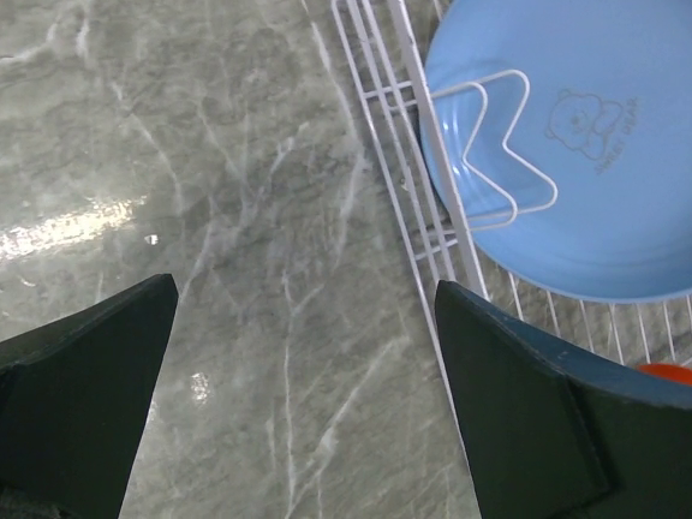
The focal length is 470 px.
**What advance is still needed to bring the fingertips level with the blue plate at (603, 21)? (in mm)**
153 mm

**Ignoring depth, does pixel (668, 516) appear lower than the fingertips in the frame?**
yes

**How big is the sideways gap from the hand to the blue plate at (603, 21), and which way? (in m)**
right by 0.146 m

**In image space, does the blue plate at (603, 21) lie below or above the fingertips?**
above

